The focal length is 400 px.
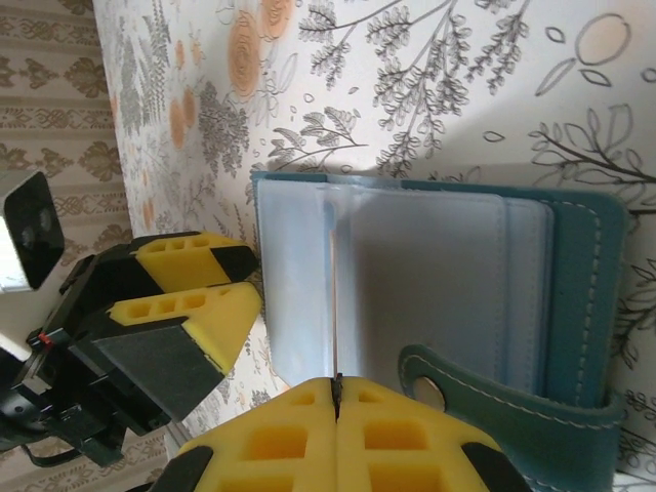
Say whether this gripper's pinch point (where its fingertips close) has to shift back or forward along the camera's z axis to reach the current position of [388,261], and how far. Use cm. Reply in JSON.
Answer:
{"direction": "forward", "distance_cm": 3.1}

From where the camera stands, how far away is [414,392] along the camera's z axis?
9.9cm

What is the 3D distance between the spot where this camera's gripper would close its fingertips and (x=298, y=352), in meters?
0.088

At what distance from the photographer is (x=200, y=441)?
65 mm

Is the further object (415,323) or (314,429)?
(415,323)

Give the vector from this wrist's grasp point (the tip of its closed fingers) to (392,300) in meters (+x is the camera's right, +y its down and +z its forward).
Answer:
(0.018, -0.018, 0.033)

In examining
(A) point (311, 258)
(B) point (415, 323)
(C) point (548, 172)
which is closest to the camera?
(C) point (548, 172)

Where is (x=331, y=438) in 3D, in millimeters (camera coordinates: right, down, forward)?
(0, 31, 65)

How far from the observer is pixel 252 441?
6.9cm

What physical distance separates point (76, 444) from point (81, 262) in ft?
0.334

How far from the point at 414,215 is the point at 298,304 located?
77 millimetres

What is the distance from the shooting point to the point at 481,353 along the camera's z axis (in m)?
0.100

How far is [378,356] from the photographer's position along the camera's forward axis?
135 mm

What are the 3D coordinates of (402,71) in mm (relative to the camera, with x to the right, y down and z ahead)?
(21, -52, 119)

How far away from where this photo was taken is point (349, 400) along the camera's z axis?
0.078 metres

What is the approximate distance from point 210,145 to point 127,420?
17.0 centimetres

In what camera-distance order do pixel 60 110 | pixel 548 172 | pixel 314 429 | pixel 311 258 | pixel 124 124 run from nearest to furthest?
pixel 314 429 < pixel 548 172 < pixel 311 258 < pixel 124 124 < pixel 60 110

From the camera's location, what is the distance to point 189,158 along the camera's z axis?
1.030ft

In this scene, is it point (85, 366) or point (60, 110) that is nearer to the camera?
point (85, 366)

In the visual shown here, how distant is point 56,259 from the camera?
0.627 feet

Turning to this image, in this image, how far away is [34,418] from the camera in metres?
0.186

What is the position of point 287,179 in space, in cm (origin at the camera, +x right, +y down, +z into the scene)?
(-1.9, -2.9, 17.4)

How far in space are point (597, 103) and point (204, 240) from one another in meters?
0.197

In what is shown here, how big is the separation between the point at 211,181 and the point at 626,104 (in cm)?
24.5

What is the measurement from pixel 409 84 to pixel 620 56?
5.5 cm

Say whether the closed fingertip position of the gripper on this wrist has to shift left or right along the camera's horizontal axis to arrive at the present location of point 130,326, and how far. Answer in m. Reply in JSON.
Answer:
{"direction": "left", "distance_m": 0.084}

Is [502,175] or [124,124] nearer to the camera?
[502,175]
